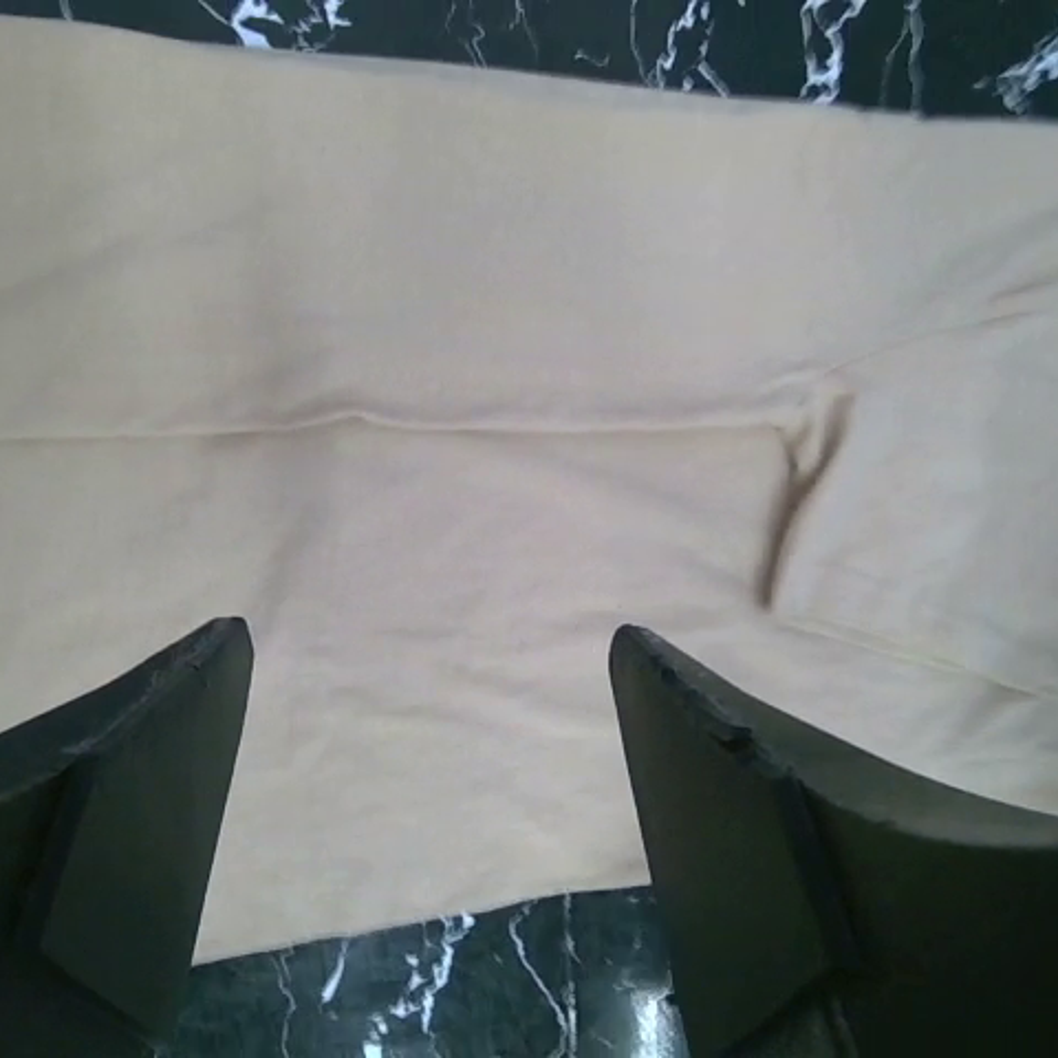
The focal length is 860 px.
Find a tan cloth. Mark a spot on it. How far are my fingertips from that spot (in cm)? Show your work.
Where the fingertips would meet: pixel (428, 648), depth ≈ 14.9 cm
Tan cloth: pixel (424, 369), depth ≈ 31.3 cm
Ahead = object depth - fingertip depth = 31.3 - 14.9 = 16.4 cm
Right of the fingertips ≈ -0.4 cm
Down from the fingertips ≈ -8.0 cm
Total distance = √(ahead² + right² + down²) = √(16.4² + (-0.4)² + (-8.0)²) = 18.3 cm
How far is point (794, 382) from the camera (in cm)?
35.6
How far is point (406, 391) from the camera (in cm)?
31.2
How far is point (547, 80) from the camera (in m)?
0.315
